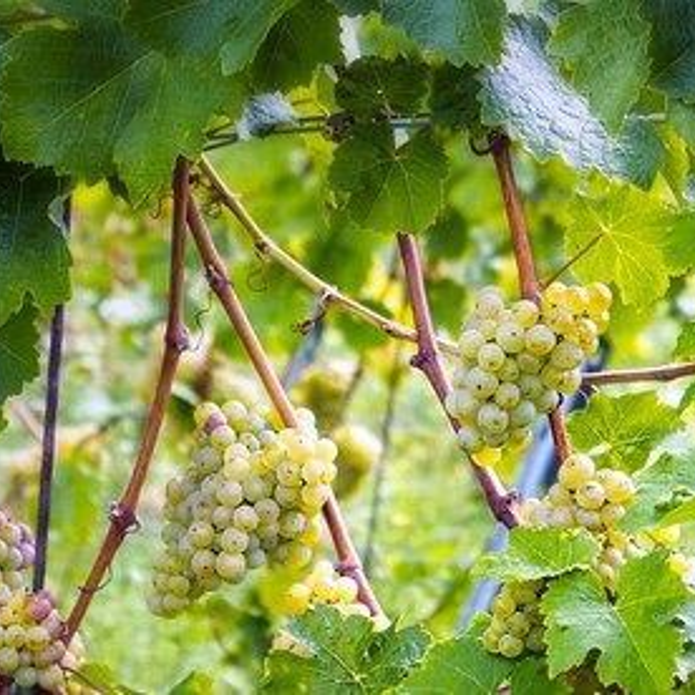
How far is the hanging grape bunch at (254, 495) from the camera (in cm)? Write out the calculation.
Endpoints: (234, 400), (234, 585)
True size ~ 11.6 cm
Apparent size = 585 - 400 = 185 px
Focal length ~ 3900 px
Distance = focal length * true size / apparent size = 3900 * 11.6 / 185 = 244.5 cm
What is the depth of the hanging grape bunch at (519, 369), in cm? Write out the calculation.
Endpoints: (558, 283), (473, 453)
True size ~ 11.3 cm
Apparent size = sqrt((558 - 473)**2 + (453 - 283)**2) = 190 px
Distance = focal length * true size / apparent size = 3900 * 11.3 / 190 = 231.9 cm
